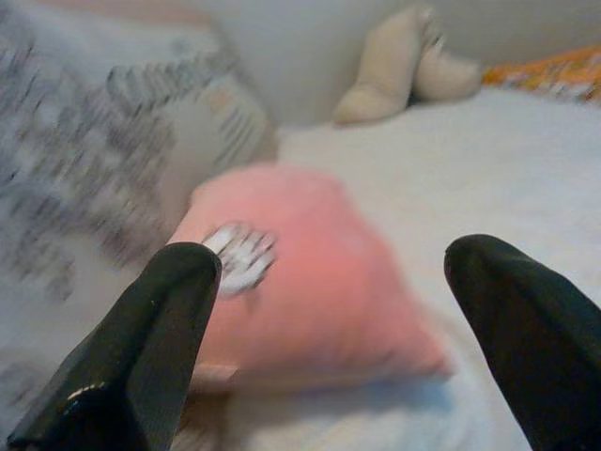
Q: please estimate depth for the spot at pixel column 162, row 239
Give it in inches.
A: 18.3
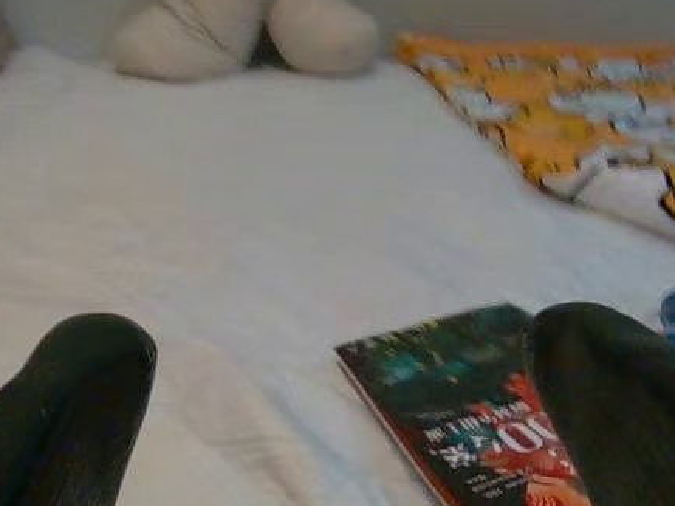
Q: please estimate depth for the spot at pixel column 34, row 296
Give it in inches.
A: 19.0
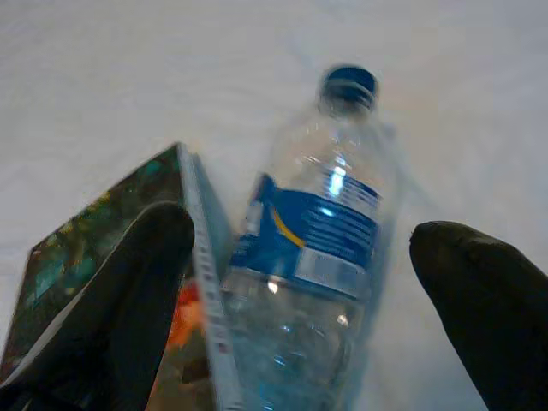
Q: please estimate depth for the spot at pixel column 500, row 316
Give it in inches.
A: 2.6
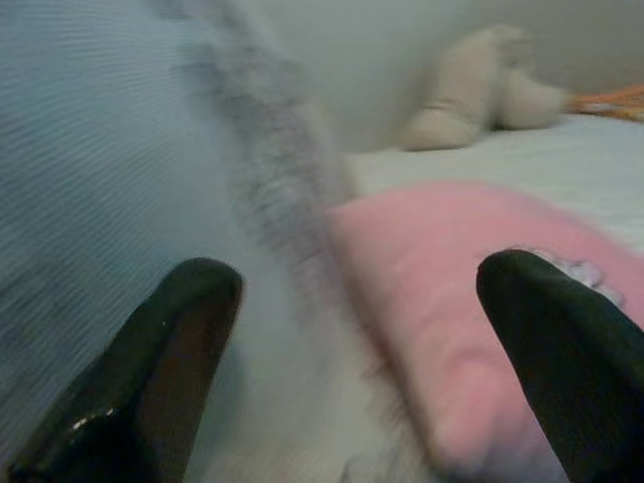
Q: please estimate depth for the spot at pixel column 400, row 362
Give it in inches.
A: 9.5
